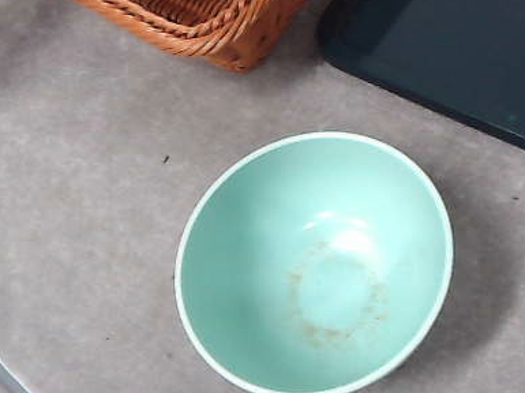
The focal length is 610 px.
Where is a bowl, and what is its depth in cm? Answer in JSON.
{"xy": [315, 266], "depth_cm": 31.1}
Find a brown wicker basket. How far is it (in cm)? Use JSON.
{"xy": [229, 25], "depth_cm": 30.6}
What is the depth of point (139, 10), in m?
0.325
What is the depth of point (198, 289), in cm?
27.7
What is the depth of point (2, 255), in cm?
38.4
